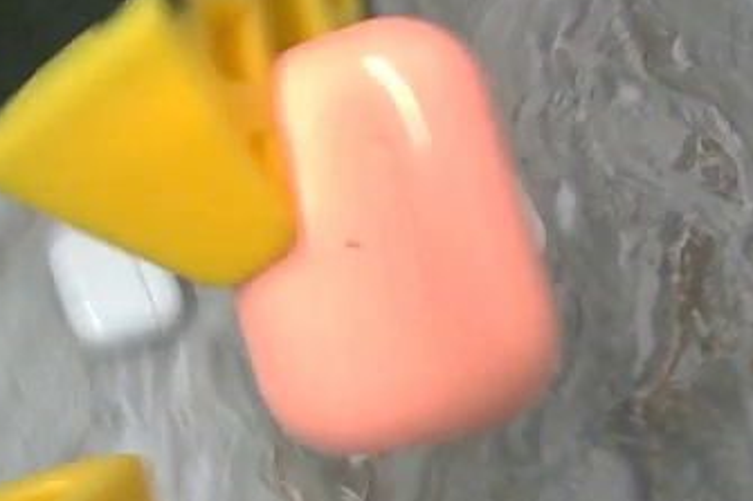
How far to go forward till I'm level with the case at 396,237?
Approximately 1.1 in.
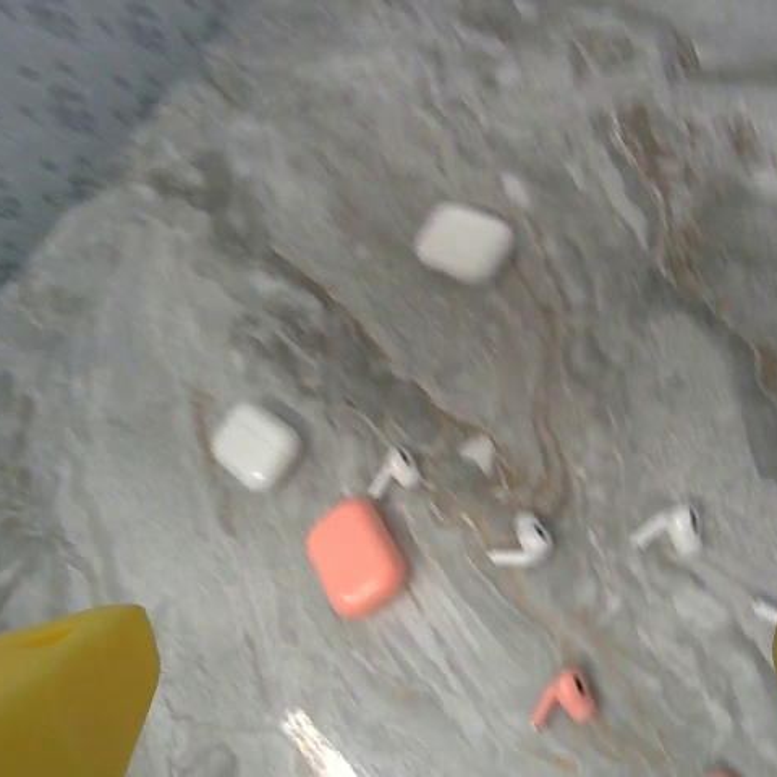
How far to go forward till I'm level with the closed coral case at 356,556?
Approximately 7.4 in.
